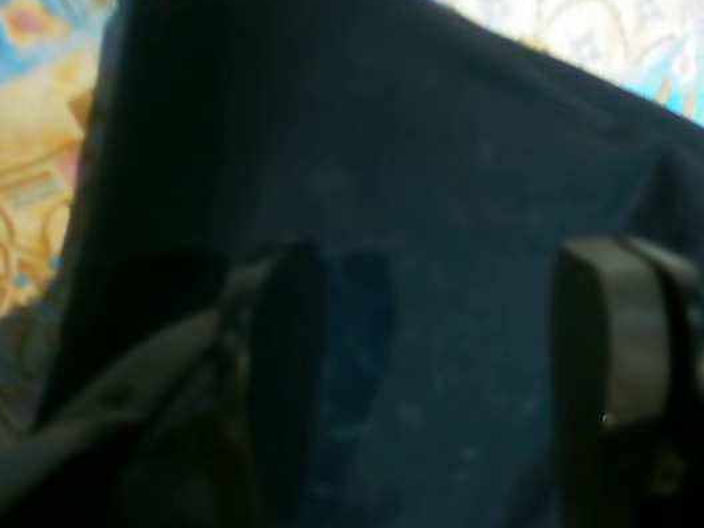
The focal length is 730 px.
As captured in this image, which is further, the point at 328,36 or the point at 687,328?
the point at 328,36

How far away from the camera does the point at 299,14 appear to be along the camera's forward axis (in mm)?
187

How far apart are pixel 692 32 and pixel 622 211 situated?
0.285ft

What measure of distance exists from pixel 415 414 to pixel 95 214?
0.332ft

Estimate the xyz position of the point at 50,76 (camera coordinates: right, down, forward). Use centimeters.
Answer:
(-7.2, -4.5, 19.4)

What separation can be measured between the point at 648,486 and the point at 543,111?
14.2cm

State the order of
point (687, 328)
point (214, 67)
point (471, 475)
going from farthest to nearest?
point (471, 475) > point (214, 67) > point (687, 328)

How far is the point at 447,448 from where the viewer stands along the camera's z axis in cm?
22.2

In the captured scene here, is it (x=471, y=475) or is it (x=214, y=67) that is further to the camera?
(x=471, y=475)

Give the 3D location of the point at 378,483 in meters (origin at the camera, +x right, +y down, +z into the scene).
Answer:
(0.009, 0.070, 0.225)

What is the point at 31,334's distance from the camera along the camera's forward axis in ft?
0.645

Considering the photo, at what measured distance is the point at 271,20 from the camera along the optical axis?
185 millimetres

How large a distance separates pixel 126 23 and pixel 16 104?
3.3 centimetres

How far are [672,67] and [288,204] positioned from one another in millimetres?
154

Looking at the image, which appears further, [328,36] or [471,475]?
[471,475]

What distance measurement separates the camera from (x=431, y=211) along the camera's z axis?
0.201 metres

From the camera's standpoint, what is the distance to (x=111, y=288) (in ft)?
0.608

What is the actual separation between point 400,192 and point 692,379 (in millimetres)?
127

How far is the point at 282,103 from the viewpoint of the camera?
18.7 centimetres

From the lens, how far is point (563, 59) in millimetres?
238

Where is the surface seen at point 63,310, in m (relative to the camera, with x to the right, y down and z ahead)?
(-0.070, 0.012, 0.193)

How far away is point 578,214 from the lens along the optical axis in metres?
0.210

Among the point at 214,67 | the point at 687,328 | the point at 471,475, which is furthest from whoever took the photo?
the point at 471,475
